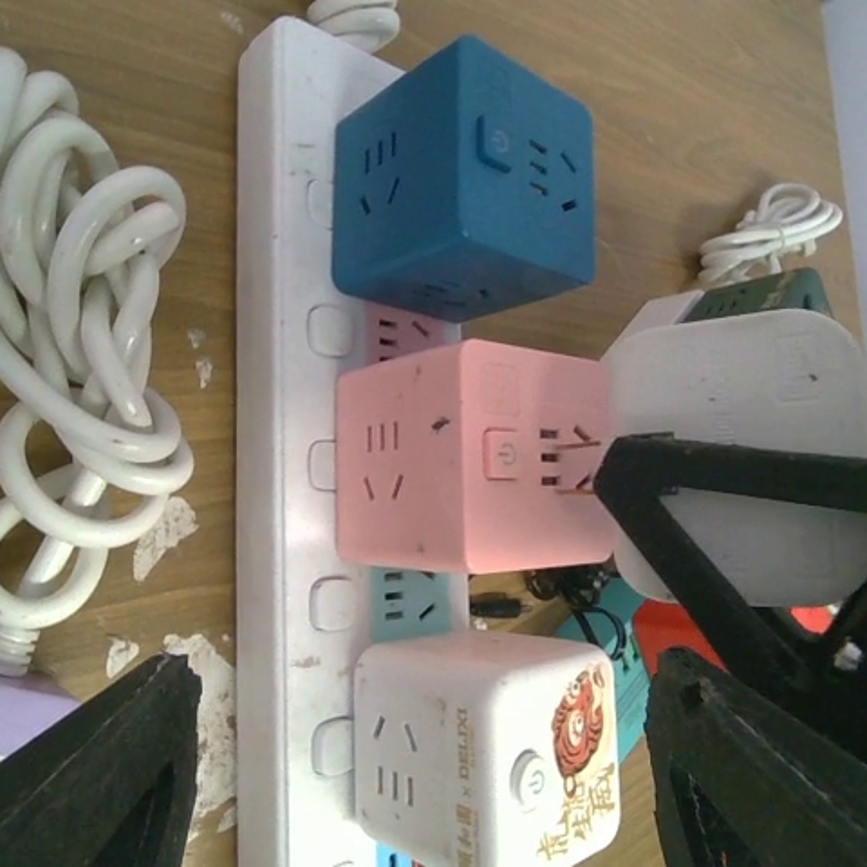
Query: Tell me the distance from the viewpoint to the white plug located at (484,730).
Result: 0.172 metres
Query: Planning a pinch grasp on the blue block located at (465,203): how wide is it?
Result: 0.079 metres
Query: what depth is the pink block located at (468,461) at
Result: 0.175 metres
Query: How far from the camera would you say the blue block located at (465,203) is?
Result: 0.182 metres
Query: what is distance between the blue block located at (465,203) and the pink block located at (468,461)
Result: 0.067 metres
